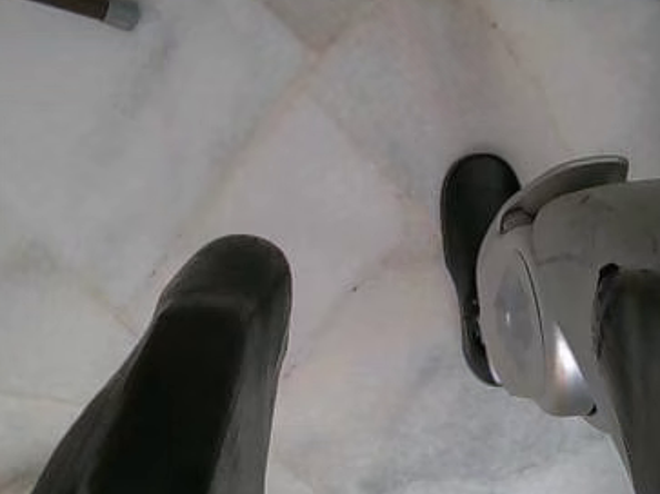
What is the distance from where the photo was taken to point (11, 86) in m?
0.647

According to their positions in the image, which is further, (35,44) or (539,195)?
(35,44)

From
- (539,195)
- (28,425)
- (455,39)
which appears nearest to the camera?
(539,195)

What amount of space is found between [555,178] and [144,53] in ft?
1.417

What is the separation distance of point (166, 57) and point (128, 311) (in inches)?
8.98

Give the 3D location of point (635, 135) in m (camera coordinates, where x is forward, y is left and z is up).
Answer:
(0.590, -0.254, 0.092)

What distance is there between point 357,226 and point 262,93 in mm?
138

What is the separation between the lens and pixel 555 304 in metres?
0.275

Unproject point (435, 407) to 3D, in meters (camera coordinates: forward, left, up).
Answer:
(0.655, -0.095, -0.142)

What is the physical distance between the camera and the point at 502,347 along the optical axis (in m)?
0.353

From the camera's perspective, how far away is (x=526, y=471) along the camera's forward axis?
65.7 cm

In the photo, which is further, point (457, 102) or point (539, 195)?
point (457, 102)

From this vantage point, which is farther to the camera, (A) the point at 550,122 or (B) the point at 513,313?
(A) the point at 550,122

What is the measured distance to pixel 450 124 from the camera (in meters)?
0.606

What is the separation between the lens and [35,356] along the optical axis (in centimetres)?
69.8

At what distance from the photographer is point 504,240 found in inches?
12.99

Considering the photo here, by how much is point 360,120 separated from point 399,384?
23.3 cm

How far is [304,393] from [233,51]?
0.304 metres

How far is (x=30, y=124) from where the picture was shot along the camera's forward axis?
25.67 inches

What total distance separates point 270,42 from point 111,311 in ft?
0.914

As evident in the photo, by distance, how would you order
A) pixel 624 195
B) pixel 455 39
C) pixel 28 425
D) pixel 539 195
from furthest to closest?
pixel 28 425 → pixel 455 39 → pixel 539 195 → pixel 624 195

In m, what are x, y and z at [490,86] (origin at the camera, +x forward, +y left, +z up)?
(0.596, -0.133, 0.133)

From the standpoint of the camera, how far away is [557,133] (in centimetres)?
59.7
